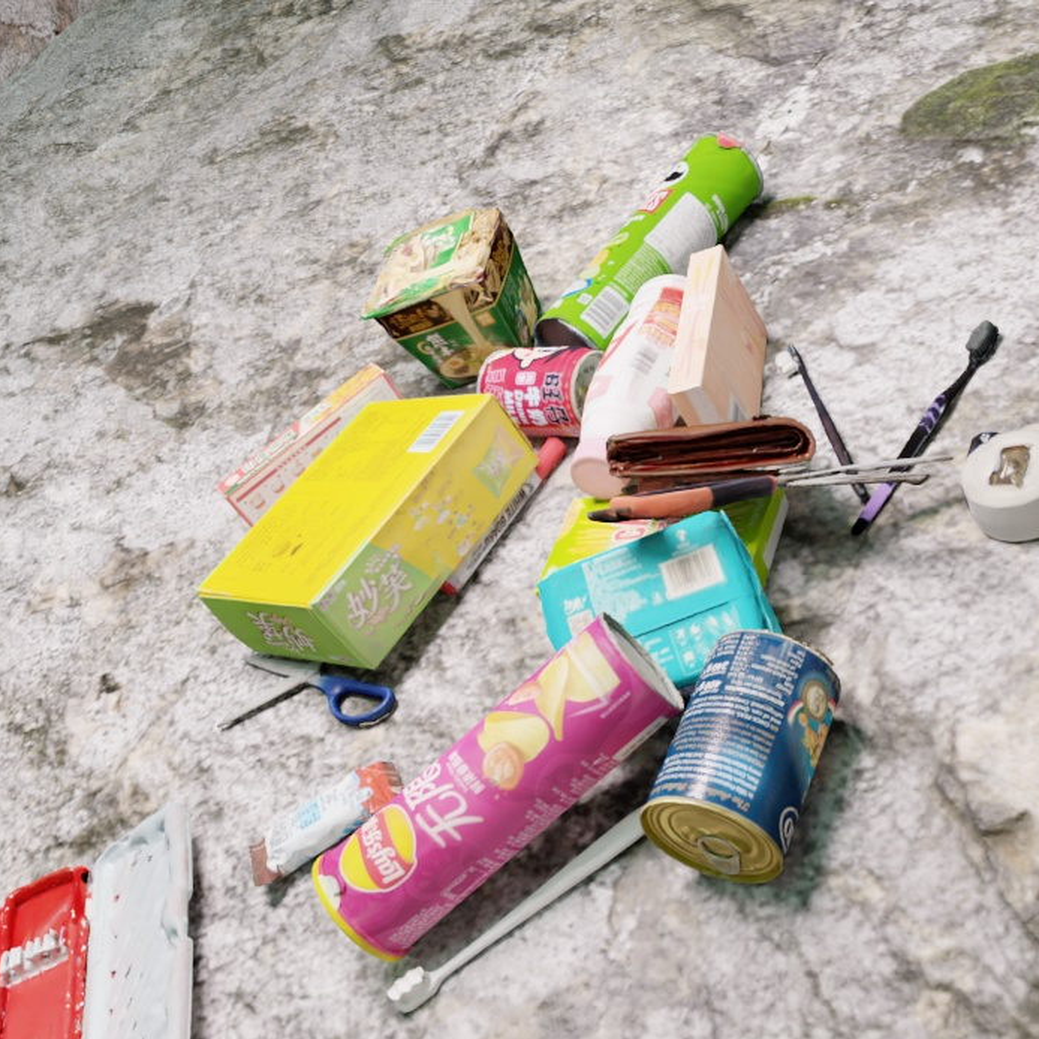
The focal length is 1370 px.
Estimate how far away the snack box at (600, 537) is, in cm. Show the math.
Opposite edges: (558, 533), (779, 537)
Real span across the line of sight ≈ 14.3 cm
Apparent span = √((779 - 558)² + (537 - 533)²) = 221 px
Depth = focal length · real span / apparent span = 1370 · 14.3 / 221 = 88.6 cm
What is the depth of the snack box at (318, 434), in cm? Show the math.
Opposite edges: (231, 506), (385, 373)
Real span across the line of sight ≈ 16.0 cm
Apparent span = √((385 - 231)² + (506 - 373)²) = 203 px
Depth = focal length · real span / apparent span = 1370 · 16.0 / 203 = 108.0 cm
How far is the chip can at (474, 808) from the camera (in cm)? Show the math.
Opposite edges: (339, 930), (649, 654)
Real span across the line of sight ≈ 22.4 cm
Apparent span = √((649 - 339)² + (930 - 654)²) = 415 px
Depth = focal length · real span / apparent span = 1370 · 22.4 / 415 = 73.9 cm
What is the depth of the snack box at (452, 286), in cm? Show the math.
Opposite edges: (362, 318), (515, 241)
Real span across the line of sight ≈ 14.2 cm
Apparent span = √((515 - 362)² + (318 - 241)²) = 171 px
Depth = focal length · real span / apparent span = 1370 · 14.2 / 171 = 113.8 cm
